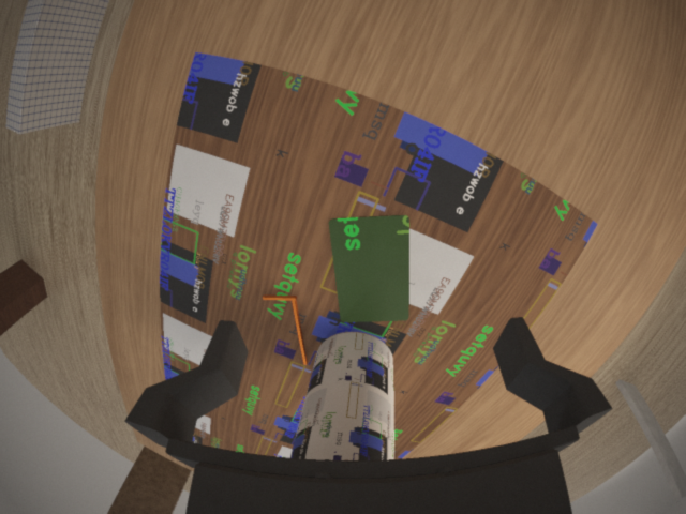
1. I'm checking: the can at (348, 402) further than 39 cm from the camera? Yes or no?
No.
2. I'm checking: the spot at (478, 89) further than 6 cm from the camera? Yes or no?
Yes.
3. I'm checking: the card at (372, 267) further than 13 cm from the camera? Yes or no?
Yes.
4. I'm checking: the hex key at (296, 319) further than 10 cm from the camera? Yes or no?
Yes.
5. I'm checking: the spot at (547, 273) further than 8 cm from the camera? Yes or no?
Yes.
